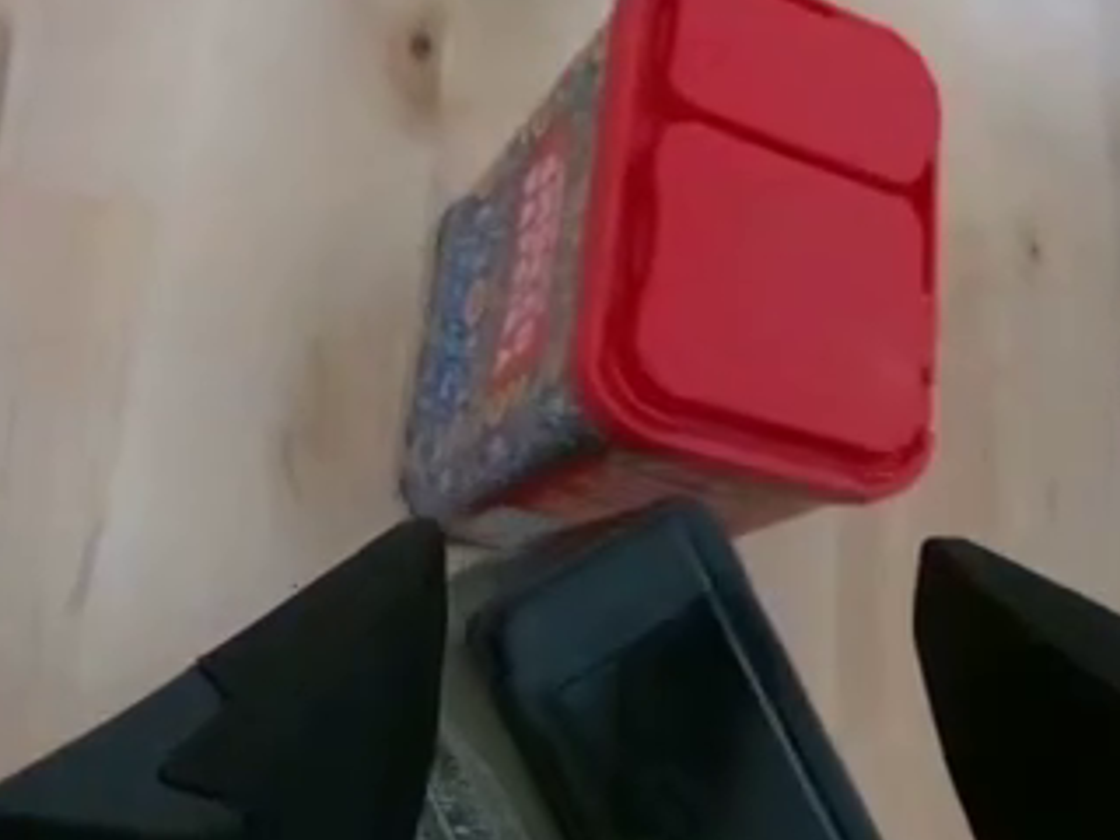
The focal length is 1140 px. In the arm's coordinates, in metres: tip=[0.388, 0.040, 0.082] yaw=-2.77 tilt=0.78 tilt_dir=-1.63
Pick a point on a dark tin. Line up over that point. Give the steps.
Dark tin: pixel (666, 750)
Where the gripper would land: (652, 594)
Gap right in the picture ≈ 0.001 m
Gap up in the picture ≈ -0.016 m
Picture right, in the arm's axes = (cos(yaw), sin(yaw)) = (cos(-2.77), sin(-2.77)) = (-0.932, -0.363)
Picture up, in the arm's axes = (-sin(yaw), cos(yaw)) = (0.363, -0.932)
Move = gap right · picture right + gap up · picture up = 0.001 · (-0.932, -0.363) + (-0.016) · (0.363, -0.932) = (-0.007, 0.015) m
Goal = tip + move = (0.388, 0.040) + (-0.007, 0.015) = (0.381, 0.055) m
Length of the move = √((-0.007)² + 0.015²) = 0.017 m
Lined up to begin with (within 0.02 m)? 0.017 < 0.02, so yes
